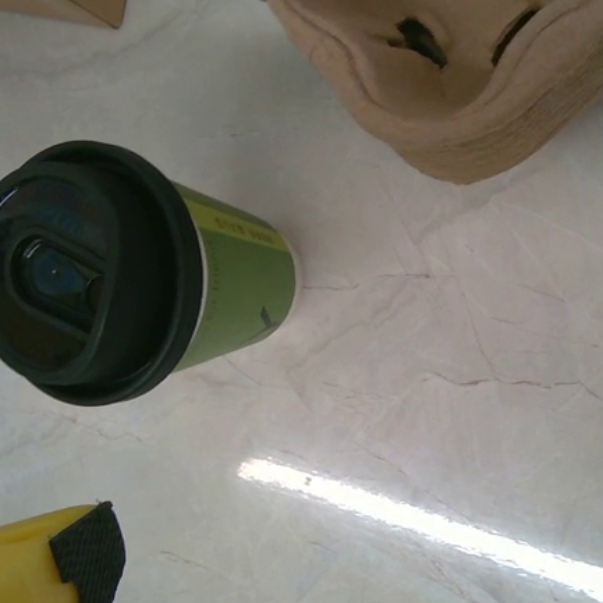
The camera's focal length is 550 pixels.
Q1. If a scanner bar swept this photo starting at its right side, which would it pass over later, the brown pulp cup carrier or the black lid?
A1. The black lid.

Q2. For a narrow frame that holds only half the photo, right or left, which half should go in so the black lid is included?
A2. Left.

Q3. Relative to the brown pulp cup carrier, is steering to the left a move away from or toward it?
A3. Away from.

